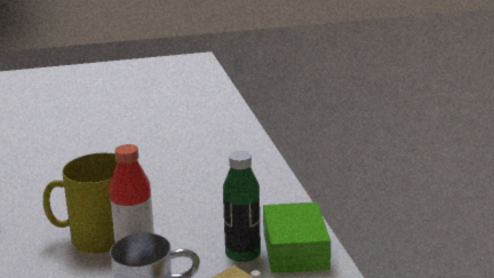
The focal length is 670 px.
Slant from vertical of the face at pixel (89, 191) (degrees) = 0
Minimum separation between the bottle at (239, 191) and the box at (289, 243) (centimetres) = 0.9
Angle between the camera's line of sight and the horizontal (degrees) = 24
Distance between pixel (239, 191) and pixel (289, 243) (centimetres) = 9.3
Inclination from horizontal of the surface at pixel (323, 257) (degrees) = 90
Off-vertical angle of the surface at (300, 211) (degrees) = 90
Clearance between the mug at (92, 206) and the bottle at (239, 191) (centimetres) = 13.9
